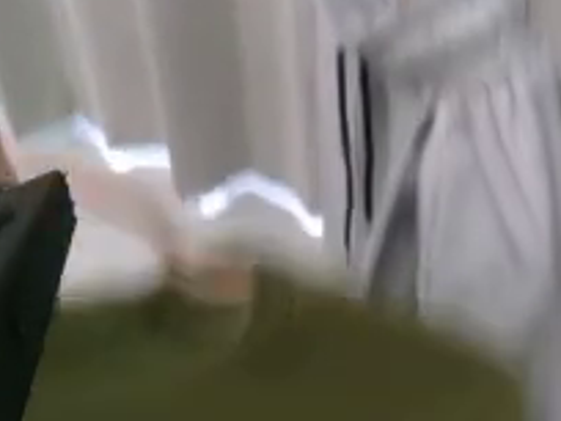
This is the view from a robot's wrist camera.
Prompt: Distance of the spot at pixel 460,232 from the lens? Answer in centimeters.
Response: The spot at pixel 460,232 lies at roughly 33.4 cm from the camera.

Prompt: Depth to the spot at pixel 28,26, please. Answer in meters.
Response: The camera sees the spot at pixel 28,26 at a depth of 1.627 m.

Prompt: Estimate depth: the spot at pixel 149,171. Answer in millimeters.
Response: In this image, the depth of the spot at pixel 149,171 is roughly 1719 mm.

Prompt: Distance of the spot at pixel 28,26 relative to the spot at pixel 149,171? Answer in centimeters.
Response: Measured point to point, the spot at pixel 149,171 and the spot at pixel 28,26 are 33.9 cm apart.

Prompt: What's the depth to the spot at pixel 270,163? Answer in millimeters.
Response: From the lens, the spot at pixel 270,163 is about 1578 mm away.

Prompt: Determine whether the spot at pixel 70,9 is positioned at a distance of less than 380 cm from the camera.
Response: Yes

